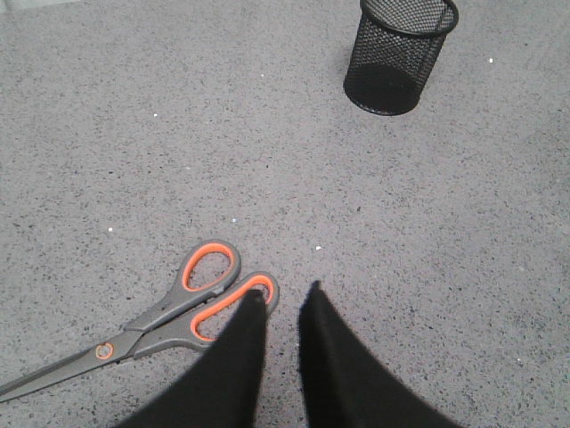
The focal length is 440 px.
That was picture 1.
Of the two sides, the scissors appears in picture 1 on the left.
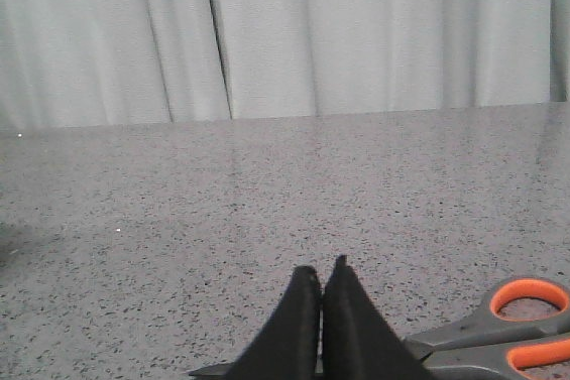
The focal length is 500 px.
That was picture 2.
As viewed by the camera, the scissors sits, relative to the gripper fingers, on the right.
